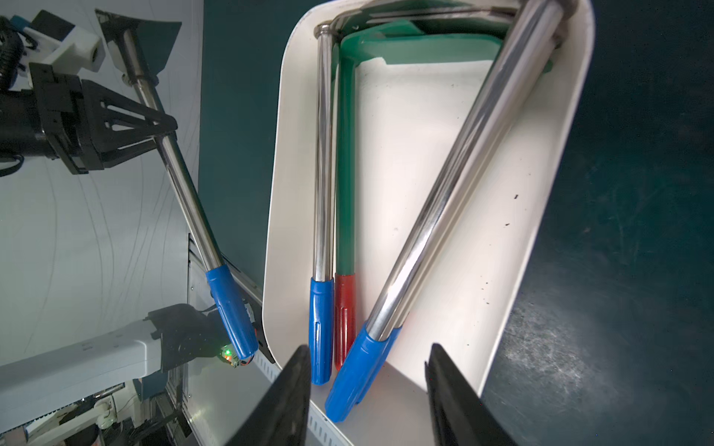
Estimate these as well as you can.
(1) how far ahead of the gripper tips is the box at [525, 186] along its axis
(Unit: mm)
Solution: approximately 133mm
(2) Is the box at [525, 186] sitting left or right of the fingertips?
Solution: right
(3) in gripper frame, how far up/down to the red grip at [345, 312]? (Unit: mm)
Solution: down by 133mm
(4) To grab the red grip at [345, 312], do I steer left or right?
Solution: left
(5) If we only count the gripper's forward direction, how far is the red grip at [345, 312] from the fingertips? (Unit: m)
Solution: approximately 0.154m
